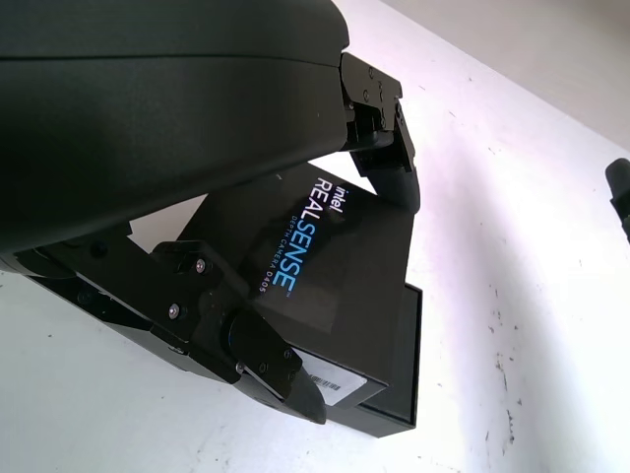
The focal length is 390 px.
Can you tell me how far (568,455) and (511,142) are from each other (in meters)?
0.317

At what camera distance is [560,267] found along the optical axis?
0.381 m

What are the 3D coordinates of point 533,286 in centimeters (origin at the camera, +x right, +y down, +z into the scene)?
(20.0, 4.9, 35.1)

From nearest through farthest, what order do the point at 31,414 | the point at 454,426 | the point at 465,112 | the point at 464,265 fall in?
the point at 31,414 < the point at 454,426 < the point at 464,265 < the point at 465,112

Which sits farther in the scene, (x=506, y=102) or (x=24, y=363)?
(x=506, y=102)

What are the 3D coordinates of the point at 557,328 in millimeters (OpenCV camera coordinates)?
(216, 85, 340)

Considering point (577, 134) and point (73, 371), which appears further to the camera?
point (577, 134)

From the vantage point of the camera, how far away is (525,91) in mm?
524

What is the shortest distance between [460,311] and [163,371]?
21.8 centimetres

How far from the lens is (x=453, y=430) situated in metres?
0.249

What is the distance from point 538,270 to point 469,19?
318mm

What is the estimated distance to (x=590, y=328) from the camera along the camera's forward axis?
0.359 metres

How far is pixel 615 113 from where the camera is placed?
1.753 feet

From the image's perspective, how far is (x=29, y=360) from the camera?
0.174m

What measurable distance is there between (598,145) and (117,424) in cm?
64.7

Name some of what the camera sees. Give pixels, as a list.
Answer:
- lid (325, 287)

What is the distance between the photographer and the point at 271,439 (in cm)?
20.1

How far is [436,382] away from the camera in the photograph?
0.858 ft
